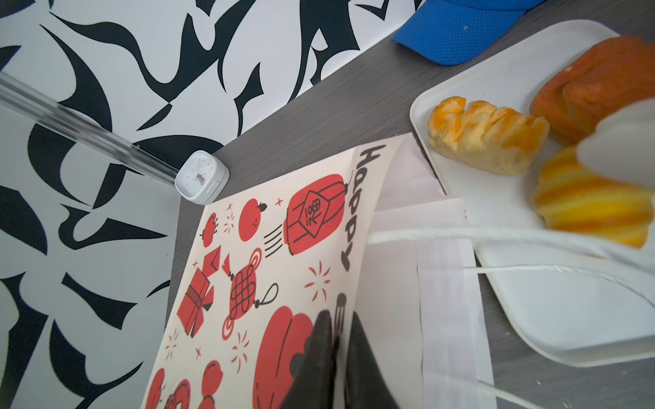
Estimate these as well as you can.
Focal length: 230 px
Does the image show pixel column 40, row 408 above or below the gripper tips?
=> Below
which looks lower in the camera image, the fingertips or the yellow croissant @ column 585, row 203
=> The fingertips
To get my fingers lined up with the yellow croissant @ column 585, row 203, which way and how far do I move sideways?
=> Right by 196 mm
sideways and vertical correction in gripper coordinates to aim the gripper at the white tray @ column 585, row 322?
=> Right by 201 mm, then down by 80 mm
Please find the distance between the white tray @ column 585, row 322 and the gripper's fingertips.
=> 223 mm
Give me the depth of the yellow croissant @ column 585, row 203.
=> 178 mm
